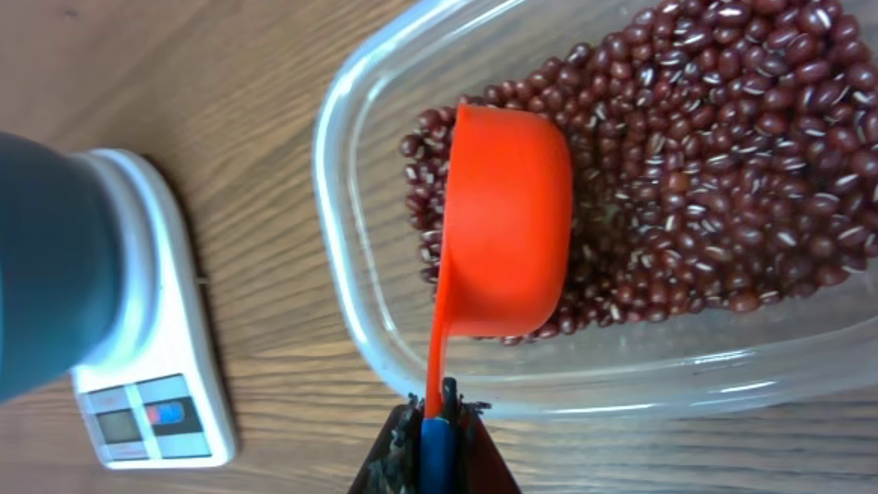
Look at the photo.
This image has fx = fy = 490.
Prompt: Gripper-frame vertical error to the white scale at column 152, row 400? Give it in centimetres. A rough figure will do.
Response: 15 centimetres down

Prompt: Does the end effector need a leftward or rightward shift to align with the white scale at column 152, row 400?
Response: Left

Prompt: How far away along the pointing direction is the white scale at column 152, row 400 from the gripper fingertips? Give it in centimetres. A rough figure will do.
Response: 18 centimetres

